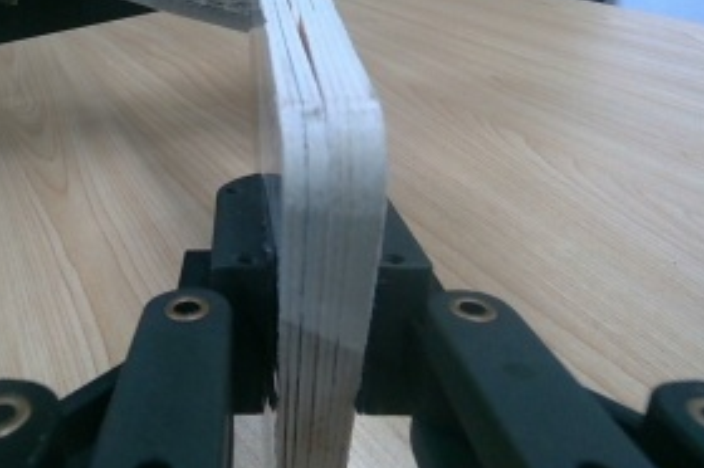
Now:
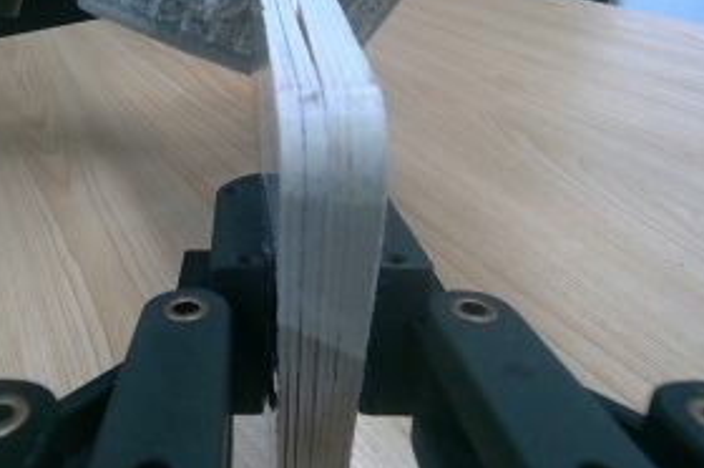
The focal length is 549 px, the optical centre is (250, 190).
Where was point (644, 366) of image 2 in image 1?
[638, 365]
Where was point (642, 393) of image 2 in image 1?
[636, 393]
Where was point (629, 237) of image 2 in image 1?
[623, 237]
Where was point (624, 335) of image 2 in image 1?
[618, 336]
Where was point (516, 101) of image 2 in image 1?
[512, 102]
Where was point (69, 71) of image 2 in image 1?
[66, 77]
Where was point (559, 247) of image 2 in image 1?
[553, 248]
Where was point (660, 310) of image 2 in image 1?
[653, 310]
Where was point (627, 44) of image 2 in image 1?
[622, 43]
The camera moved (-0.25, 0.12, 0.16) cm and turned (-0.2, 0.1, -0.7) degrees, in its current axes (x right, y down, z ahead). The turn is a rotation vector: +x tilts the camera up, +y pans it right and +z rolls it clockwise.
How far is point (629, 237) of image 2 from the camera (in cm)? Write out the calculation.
In image 1: (623, 237)
Lens distortion: small
Without the rotation = (623, 237) rotated by (0.2, -0.1, 0.7) degrees = (621, 240)
Parallax in x = 621 - 629 = -8 px, too small to triangulate
Depth by eye ~ 22.7 cm
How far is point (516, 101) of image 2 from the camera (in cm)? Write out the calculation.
In image 1: (512, 102)
Lens distortion: small
Without the rotation = (512, 102) rotated by (0.2, -0.1, 0.7) degrees = (512, 103)
Parallax in x = 512 - 516 = -4 px, too small to triangulate
Depth by eye ~ 33.9 cm
